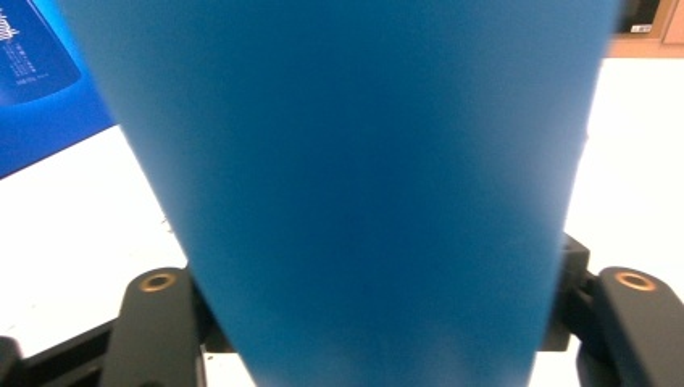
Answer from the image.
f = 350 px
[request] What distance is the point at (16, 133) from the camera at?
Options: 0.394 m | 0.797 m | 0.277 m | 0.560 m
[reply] 0.277 m
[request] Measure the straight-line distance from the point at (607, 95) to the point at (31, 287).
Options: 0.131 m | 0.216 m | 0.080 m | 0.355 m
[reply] 0.355 m
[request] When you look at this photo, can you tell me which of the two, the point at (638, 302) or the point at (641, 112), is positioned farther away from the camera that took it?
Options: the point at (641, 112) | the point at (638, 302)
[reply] the point at (641, 112)
